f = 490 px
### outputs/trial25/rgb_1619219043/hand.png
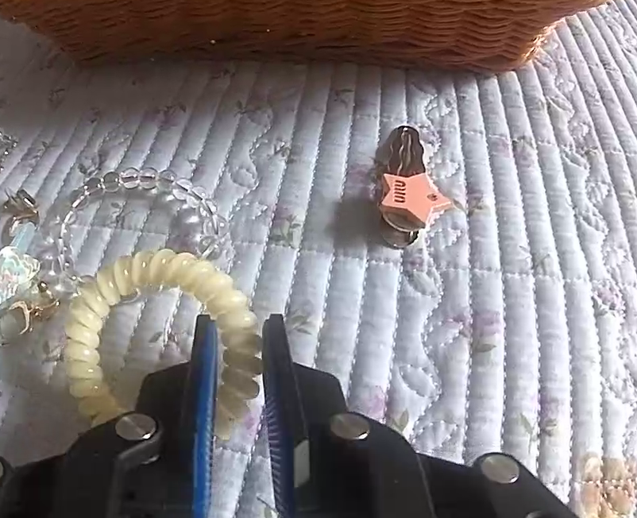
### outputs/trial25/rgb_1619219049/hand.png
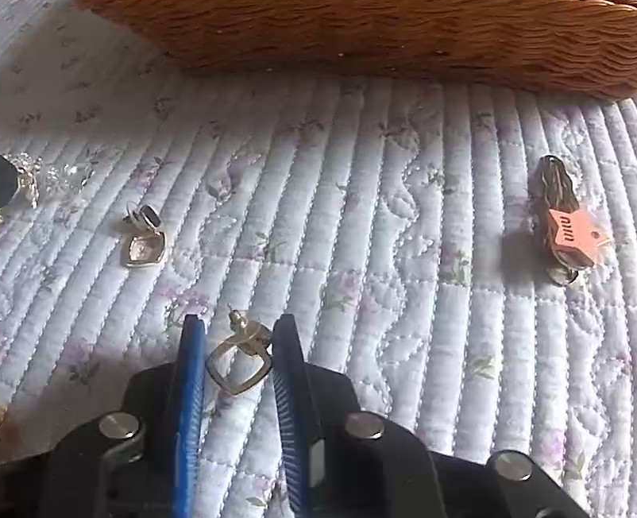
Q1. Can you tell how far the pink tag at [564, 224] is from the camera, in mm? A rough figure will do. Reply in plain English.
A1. The distance from the camera to the pink tag at [564, 224] is 144 millimeters.

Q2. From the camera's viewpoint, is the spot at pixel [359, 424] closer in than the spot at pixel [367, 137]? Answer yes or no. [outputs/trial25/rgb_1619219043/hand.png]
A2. yes

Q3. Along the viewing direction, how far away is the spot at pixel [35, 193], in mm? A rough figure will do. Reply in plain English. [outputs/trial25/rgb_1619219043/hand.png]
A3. The z-distance from the camera to the spot at pixel [35, 193] is 174 millimeters.

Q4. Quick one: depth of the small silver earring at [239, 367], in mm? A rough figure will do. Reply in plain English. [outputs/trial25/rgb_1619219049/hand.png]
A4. The z-distance from the camera to the small silver earring at [239, 367] is 140 millimeters.

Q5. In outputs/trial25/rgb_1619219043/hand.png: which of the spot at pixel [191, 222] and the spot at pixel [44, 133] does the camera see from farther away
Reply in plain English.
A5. Given the spot at pixel [191, 222] and the spot at pixel [44, 133], the farther one from the lens is the spot at pixel [44, 133].

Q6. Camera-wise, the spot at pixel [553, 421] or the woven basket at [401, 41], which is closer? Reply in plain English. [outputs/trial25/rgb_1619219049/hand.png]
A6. Between the spot at pixel [553, 421] and the woven basket at [401, 41], the one more in the foreground is the spot at pixel [553, 421].

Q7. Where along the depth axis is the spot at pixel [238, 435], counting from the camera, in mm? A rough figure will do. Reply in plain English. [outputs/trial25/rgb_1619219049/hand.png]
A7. The camera's distance to the spot at pixel [238, 435] comes out to 128 millimeters.

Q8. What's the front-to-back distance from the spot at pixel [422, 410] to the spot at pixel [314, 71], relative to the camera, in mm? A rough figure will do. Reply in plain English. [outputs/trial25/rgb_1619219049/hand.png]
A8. The depth gap between the spot at pixel [422, 410] and the farther spot at pixel [314, 71] is 83 millimeters.

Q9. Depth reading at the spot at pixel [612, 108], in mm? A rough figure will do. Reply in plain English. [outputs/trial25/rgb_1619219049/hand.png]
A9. The photo places the spot at pixel [612, 108] at a depth of 191 millimeters.

